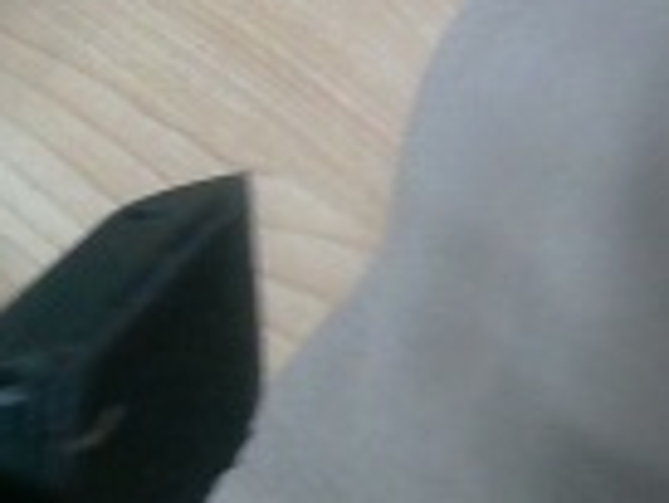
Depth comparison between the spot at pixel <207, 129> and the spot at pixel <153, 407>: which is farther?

Between the spot at pixel <207, 129> and the spot at pixel <153, 407>, the one lying at greater depth is the spot at pixel <207, 129>.

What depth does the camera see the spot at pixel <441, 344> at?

The photo places the spot at pixel <441, 344> at a depth of 15.5 cm.

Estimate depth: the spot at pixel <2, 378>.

The estimated depth of the spot at pixel <2, 378> from the camera is 7.2 cm.

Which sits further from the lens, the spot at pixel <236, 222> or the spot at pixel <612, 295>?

Between the spot at pixel <612, 295> and the spot at pixel <236, 222>, the greater distance from the camera belongs to the spot at pixel <612, 295>.

